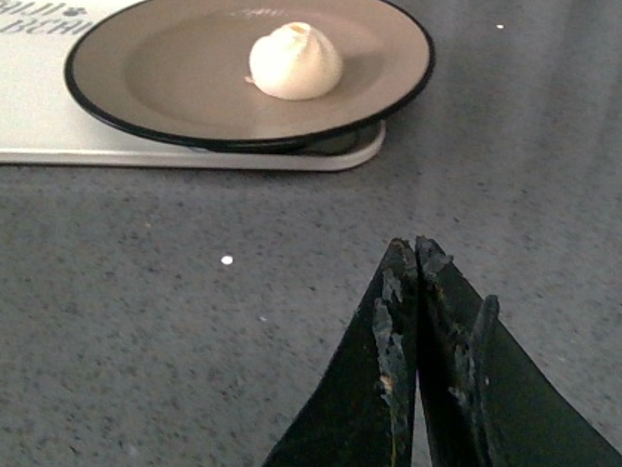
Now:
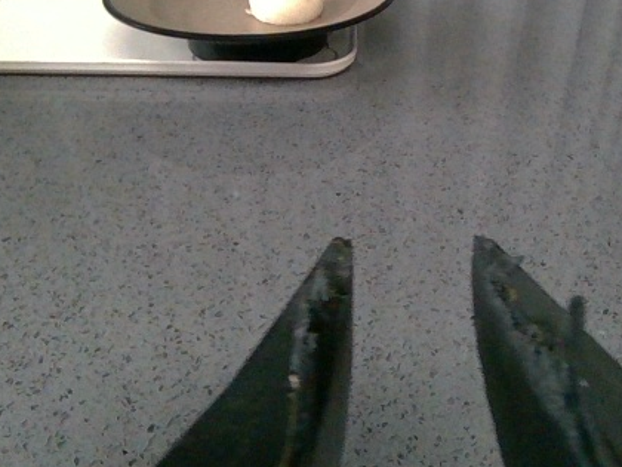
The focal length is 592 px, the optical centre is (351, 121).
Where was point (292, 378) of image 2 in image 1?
on the gripper
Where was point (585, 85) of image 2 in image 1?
out of view
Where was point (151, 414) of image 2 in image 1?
out of view
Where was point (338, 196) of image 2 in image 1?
hidden
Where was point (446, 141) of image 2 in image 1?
[509, 282]
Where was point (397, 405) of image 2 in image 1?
out of view
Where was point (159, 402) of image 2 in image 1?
out of view
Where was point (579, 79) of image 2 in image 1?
out of view
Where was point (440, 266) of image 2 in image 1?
out of view
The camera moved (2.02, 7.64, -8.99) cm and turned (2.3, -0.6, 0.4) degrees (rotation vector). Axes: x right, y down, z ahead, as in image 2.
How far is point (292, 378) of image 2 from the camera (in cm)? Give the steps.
Match in image 1: it moves with the camera, so can't triangulate
Depth: about 6.7 cm
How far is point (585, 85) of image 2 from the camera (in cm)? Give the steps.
Match in image 1: out of view, so can't triangulate
Depth: about 44.4 cm
